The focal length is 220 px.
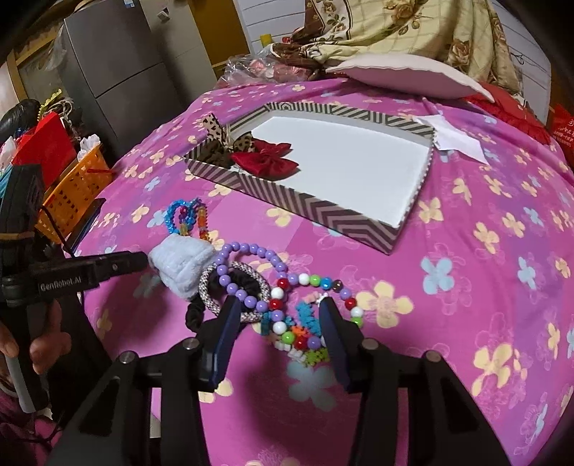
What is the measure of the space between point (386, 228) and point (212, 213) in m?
0.199

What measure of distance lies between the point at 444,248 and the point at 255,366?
0.193 metres

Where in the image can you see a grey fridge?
(117,61)

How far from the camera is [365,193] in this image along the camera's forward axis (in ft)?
0.726

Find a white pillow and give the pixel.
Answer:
(404, 76)

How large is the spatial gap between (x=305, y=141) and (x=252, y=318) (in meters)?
0.274

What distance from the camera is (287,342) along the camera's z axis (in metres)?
0.139

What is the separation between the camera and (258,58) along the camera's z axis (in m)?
0.750

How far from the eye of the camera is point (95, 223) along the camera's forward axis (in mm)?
360

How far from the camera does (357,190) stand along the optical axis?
22.7 centimetres

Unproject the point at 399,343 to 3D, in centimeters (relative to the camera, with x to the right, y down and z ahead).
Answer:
(8.9, 7.1, 13.0)

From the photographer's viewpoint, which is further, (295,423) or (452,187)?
(452,187)

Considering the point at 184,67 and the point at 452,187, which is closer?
the point at 452,187

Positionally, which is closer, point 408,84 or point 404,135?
point 404,135

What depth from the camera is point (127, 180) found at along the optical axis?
41.4 centimetres

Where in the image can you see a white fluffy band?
(183, 265)

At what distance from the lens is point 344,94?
0.447 meters

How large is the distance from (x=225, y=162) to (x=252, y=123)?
0.478 feet

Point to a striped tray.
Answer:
[316,205]

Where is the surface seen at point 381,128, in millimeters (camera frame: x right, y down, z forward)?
(167, -186, 285)

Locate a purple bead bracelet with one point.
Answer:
[250, 250]

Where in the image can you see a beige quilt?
[412,29]

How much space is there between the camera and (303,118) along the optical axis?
0.372 m
